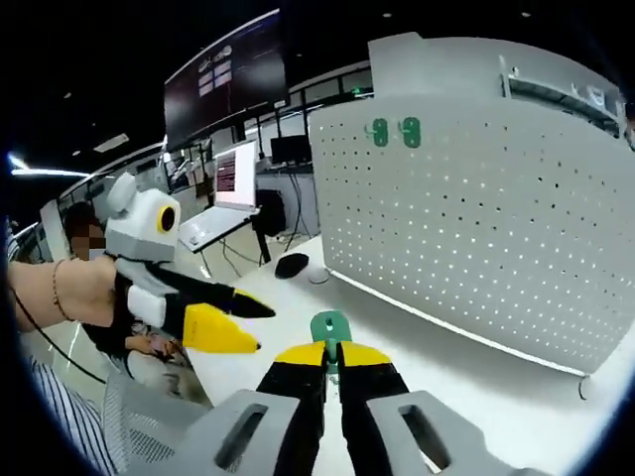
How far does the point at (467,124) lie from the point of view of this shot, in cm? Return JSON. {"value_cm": 18.4}
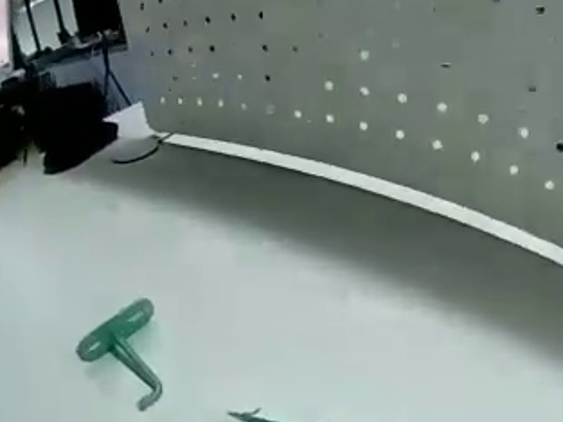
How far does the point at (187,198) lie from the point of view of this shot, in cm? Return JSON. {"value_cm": 28.4}
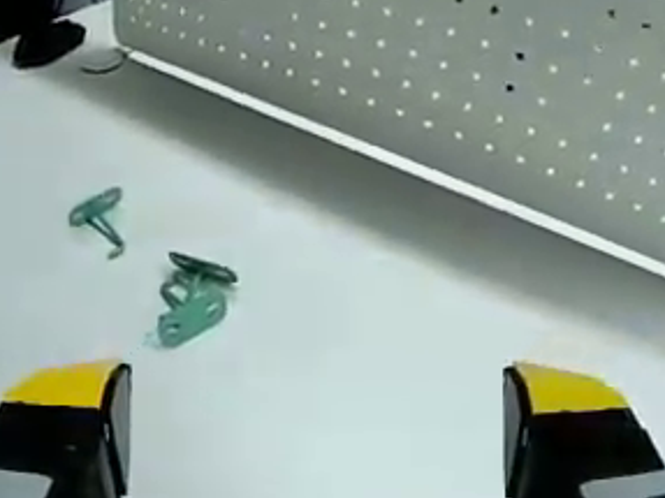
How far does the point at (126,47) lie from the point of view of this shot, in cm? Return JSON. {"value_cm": 48.7}
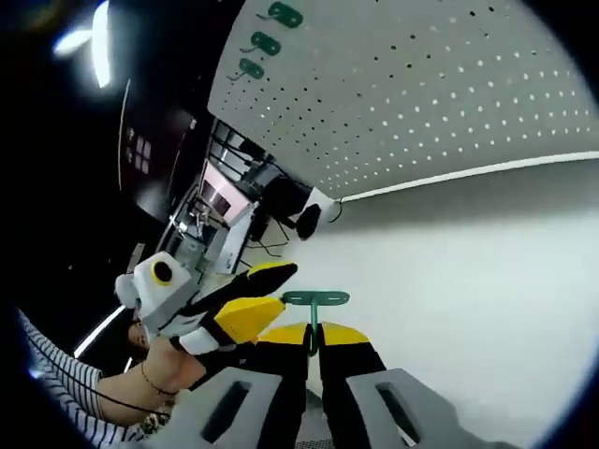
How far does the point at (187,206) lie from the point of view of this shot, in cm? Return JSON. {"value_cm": 501.7}
